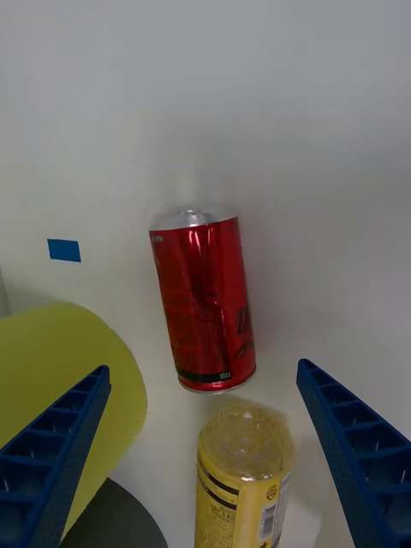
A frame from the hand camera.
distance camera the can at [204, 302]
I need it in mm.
185 mm
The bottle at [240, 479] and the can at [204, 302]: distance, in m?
0.106 m
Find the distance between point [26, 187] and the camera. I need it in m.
0.292 m
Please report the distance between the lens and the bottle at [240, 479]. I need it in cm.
19.3 cm
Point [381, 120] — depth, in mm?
164 mm
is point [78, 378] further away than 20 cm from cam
Yes
